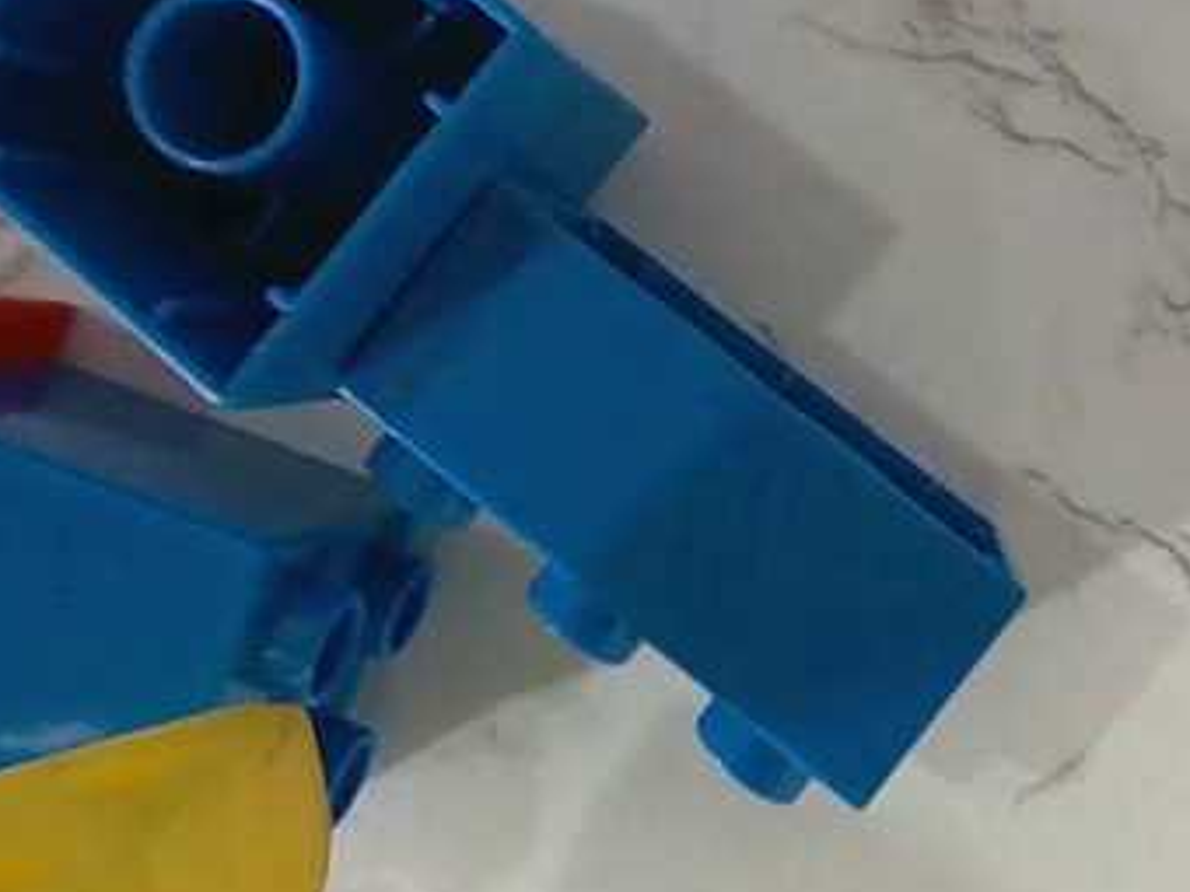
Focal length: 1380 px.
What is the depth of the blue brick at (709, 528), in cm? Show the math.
Real span ≈ 4.6 cm
Edge pixels: (407, 293), (940, 709)
Apparent span = √((940 - 407)² + (709 - 293)²) = 676 px
Distance from the camera = focal length · real span / apparent span = 1380 · 4.6 / 676 = 9.4 cm
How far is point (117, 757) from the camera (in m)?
0.08
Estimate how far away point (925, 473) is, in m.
0.12
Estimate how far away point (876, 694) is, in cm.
9.4
